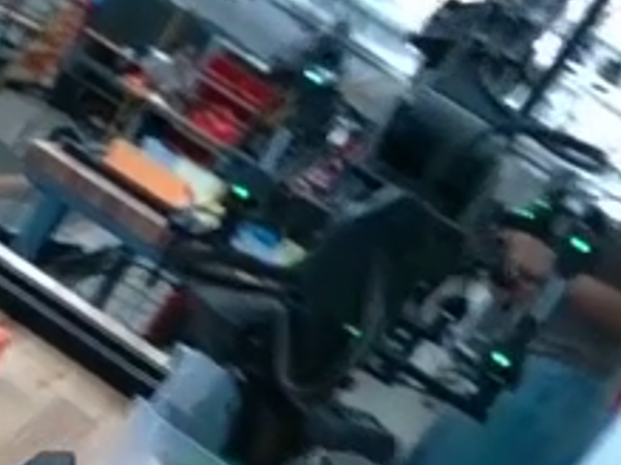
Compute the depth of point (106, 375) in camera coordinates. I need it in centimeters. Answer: Point (106, 375) sits about 75.3 centimeters away.
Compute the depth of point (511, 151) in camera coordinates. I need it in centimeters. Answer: Point (511, 151) sits about 57.6 centimeters away.
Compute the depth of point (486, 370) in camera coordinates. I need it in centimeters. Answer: Point (486, 370) sits about 185.1 centimeters away.
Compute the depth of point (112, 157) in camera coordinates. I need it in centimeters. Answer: Point (112, 157) sits about 206.5 centimeters away.
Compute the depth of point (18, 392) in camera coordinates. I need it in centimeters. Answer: Point (18, 392) sits about 61.8 centimeters away.
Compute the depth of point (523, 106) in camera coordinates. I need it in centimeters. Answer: Point (523, 106) sits about 61.6 centimeters away.
